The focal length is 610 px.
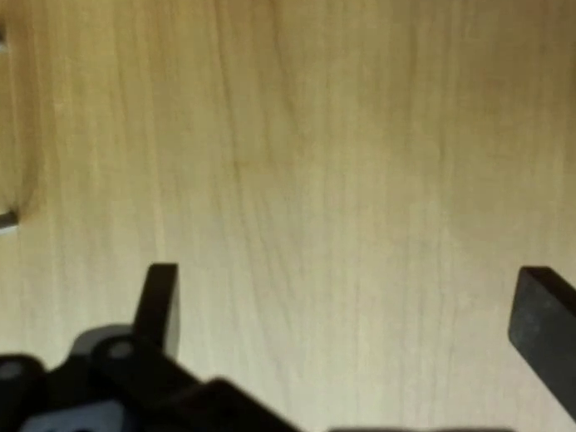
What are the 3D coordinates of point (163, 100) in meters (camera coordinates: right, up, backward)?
(-0.057, 0.053, -0.272)

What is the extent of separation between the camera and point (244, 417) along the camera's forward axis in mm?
88

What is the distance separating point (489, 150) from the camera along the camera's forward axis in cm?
22.0

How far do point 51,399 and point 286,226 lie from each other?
0.16 meters

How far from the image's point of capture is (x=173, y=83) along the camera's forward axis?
0.882 feet

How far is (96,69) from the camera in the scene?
285 millimetres

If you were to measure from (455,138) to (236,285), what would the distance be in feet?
0.37

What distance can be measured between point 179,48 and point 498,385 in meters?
0.19

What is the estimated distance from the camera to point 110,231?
298 mm

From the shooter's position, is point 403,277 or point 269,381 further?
point 269,381

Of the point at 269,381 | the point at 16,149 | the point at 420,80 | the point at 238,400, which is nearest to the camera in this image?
the point at 238,400

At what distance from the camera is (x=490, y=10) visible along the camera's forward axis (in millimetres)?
212

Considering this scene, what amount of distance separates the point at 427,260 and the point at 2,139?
228 millimetres

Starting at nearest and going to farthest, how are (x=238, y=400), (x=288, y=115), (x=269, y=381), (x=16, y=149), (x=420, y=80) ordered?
(x=238, y=400) < (x=420, y=80) < (x=288, y=115) < (x=269, y=381) < (x=16, y=149)

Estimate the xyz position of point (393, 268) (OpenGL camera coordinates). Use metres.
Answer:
(0.041, -0.021, -0.242)

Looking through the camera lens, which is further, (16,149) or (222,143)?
(16,149)

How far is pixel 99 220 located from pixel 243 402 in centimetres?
22.8

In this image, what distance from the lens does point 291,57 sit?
0.24 metres

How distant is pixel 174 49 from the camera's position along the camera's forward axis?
0.27 metres

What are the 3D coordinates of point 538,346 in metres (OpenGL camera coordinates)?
(0.060, -0.032, -0.152)

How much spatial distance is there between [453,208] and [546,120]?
0.04 m

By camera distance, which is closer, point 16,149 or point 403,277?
point 403,277

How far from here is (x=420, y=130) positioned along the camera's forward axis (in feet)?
0.75
